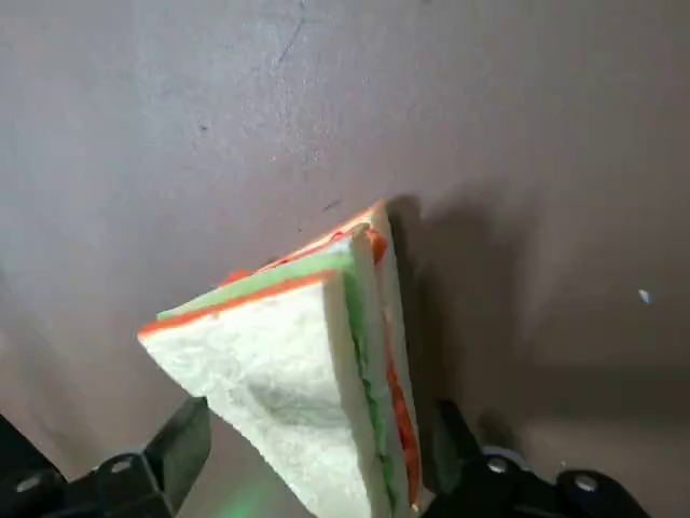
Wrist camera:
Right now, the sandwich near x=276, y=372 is 0.029 metres from the gripper tips.
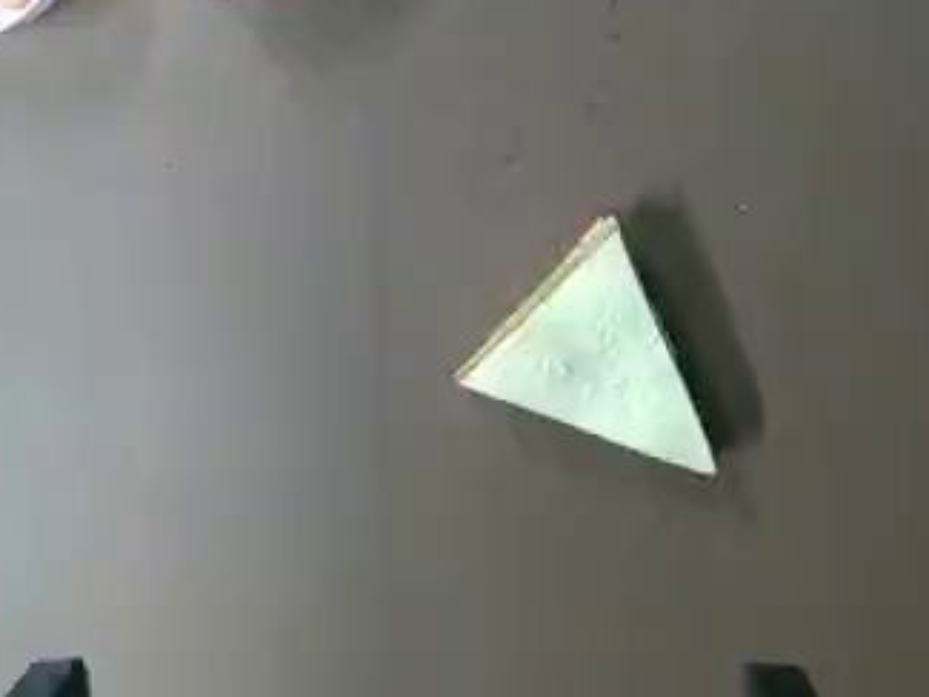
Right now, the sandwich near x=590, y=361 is 0.425 metres from the gripper tips.
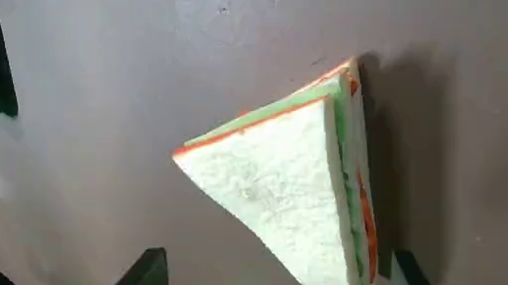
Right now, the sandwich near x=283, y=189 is 0.044 metres from the gripper tips.
